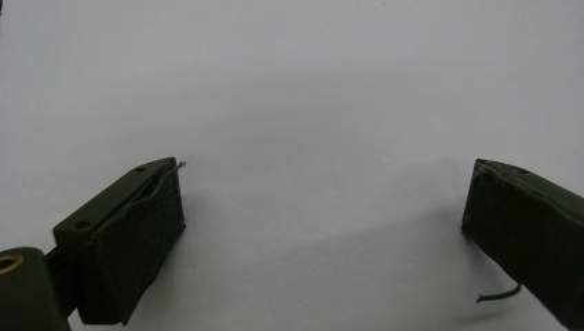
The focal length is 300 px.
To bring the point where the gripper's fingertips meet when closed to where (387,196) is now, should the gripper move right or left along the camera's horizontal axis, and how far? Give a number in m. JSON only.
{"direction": "right", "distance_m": 0.024}

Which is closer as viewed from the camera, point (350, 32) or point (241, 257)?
point (241, 257)

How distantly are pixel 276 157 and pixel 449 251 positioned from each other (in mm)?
66

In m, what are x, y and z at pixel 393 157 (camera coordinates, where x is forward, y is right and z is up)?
(0.111, 0.038, 0.003)

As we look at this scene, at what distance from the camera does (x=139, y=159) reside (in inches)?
3.95

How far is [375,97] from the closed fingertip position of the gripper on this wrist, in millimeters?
45

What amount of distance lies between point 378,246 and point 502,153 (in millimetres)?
58

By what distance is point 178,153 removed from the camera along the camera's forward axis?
4.18 inches

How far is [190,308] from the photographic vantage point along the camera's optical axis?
0.089 metres

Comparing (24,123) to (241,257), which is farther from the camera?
(24,123)

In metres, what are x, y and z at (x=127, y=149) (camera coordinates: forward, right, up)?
(0.112, -0.062, 0.006)

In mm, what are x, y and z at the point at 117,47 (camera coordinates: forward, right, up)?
(133, -78, 53)

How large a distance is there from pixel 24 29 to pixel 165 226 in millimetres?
126

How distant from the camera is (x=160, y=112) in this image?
120 millimetres

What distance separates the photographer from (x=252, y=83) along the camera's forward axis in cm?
12.7

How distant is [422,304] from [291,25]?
0.415 ft

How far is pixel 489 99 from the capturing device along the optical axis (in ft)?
0.409

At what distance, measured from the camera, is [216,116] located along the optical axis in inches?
4.71

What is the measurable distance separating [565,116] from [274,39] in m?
0.126

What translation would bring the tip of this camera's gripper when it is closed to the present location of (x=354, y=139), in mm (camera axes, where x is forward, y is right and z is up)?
(1, 14, 17)

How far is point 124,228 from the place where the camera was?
0.069 metres

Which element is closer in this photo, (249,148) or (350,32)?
(249,148)

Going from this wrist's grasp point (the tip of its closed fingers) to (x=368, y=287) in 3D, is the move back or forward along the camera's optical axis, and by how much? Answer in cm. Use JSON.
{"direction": "back", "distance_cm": 2.3}

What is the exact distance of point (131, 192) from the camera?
7.4 cm

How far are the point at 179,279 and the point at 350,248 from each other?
0.177ft
